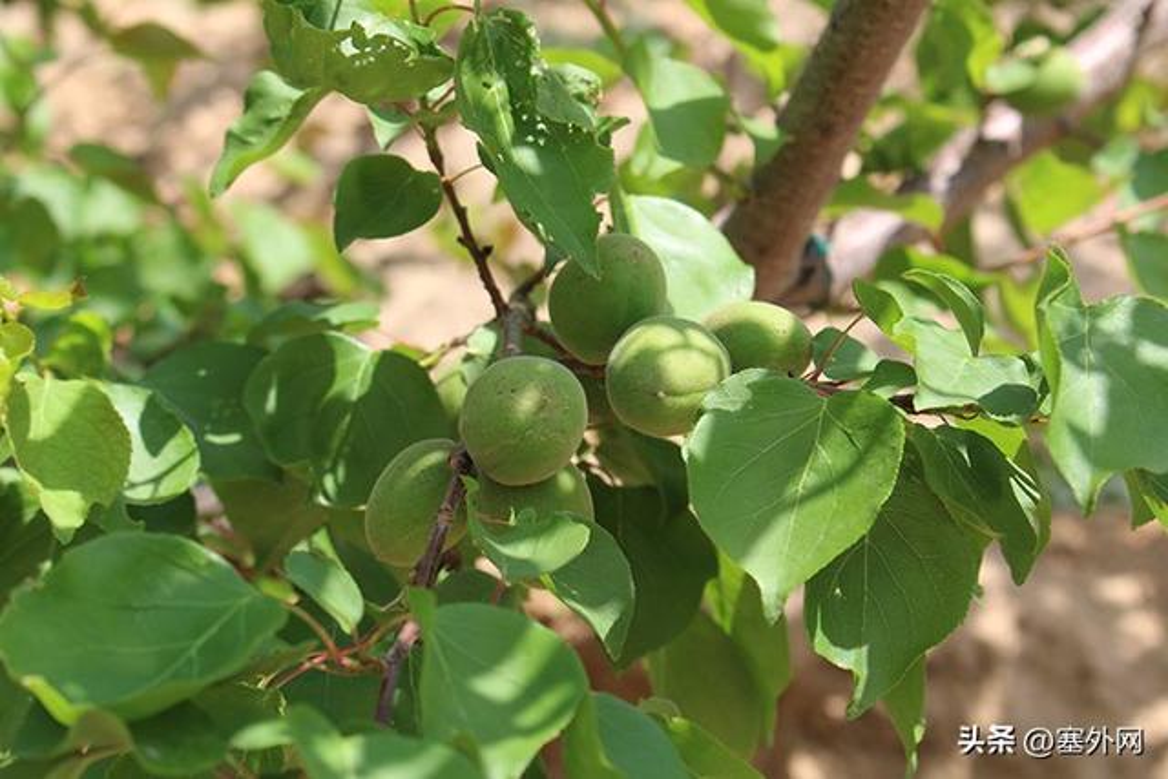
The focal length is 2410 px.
Guess how far the cluster of green apricots at pixel (x=563, y=405) is from the lens. (Unit: cm) Round it.
Answer: Approximately 61cm.
Guess how far the green leaf at pixel (x=531, y=135) is from the lens. (Unit: cm) Round it.
Answer: Approximately 62cm.
Guess how far the green apricot at pixel (x=606, y=296) is from the lens. (Unit: cm) Round it.
Answer: Approximately 64cm.
Guess how far the shaded leaf at pixel (x=893, y=592) is from the lens. (Unit: cm) Round it.
Answer: Approximately 61cm.
Guess how far the twig at pixel (x=422, y=579) is from the lens. (Unit: cm) Round it.
Answer: Approximately 58cm.
Guess how far pixel (x=247, y=500) is from the lens. (Unit: cm) Round it.
Answer: Approximately 75cm.
Compute the depth of the green fruit cluster of three at pixel (x=502, y=453) in camera coordinates. (Unit: cm) Round it.
Answer: About 60cm.
